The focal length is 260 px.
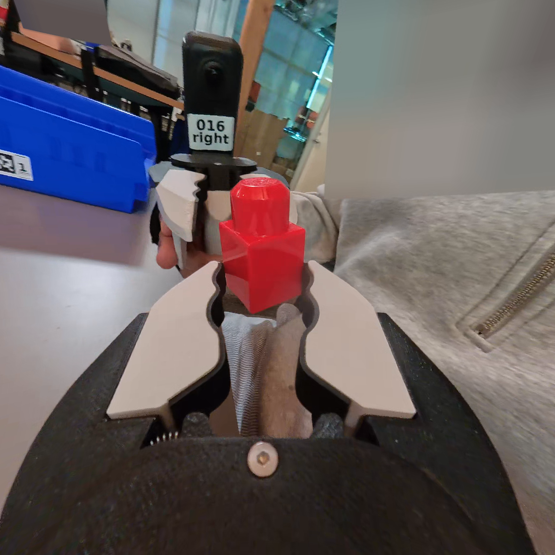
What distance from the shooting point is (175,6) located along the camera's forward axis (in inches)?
197.21

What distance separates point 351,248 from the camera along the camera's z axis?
1.056 ft

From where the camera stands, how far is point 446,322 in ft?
0.610

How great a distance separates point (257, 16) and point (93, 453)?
9.849 feet

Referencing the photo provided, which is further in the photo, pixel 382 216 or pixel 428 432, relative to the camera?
pixel 382 216

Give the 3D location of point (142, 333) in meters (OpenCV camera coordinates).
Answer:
(-0.044, 0.018, 0.082)

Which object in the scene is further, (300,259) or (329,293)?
(300,259)

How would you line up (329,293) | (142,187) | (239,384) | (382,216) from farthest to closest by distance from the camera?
(142,187)
(382,216)
(239,384)
(329,293)

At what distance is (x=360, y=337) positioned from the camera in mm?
83

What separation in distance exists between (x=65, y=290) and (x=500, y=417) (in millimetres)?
324

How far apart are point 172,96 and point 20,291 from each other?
62.05 inches

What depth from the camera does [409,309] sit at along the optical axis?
213mm

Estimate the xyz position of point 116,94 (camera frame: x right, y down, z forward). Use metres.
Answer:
(-0.826, -0.936, 1.317)

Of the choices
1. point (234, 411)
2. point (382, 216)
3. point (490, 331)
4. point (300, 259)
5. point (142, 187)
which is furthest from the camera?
point (142, 187)

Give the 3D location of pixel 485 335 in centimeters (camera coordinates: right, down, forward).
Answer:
(12.9, 3.7, 16.7)

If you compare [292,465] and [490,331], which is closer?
[292,465]

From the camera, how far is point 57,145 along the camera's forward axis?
0.296 meters

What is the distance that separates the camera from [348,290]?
10.5 centimetres

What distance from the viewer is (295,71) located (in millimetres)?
4772

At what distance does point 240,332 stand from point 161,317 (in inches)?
11.04

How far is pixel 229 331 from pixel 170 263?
17.7 cm

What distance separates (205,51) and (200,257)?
14.9 centimetres

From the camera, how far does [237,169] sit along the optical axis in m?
0.212
